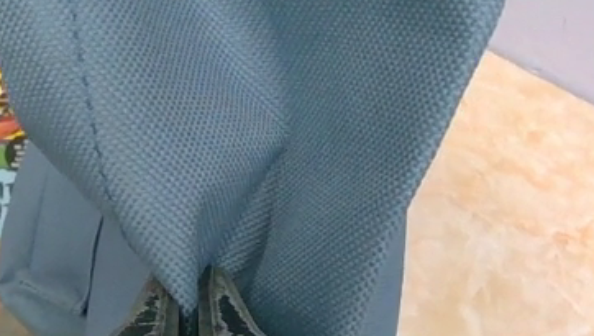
> I need the actual distance from the spot at <86, 68> to the student bag at <255, 28>, not the on-screen one. Report lengths in millimetres. No need to be exact. Answer in a sentence.
Between the spot at <86, 68> and the student bag at <255, 28>, the distance is 37mm.
> Determine whether the student bag at <255, 28> is located at a distance greater than 50mm from the camera. True or false?
True.
> Checking: how far is the spot at <225, 210> from my camera right now in millimetres? No need to be exact. Answer in a sentence.
From where the picture was taken, the spot at <225, 210> is about 129mm away.
